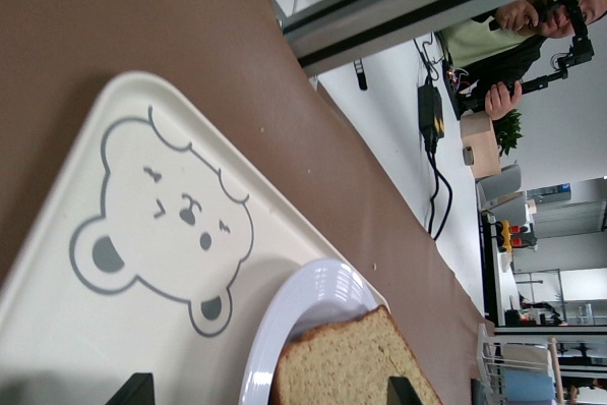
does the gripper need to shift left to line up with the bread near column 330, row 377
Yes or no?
no
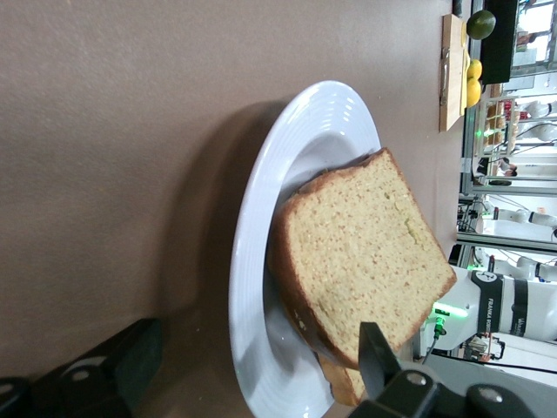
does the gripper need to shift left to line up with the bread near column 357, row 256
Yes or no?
no
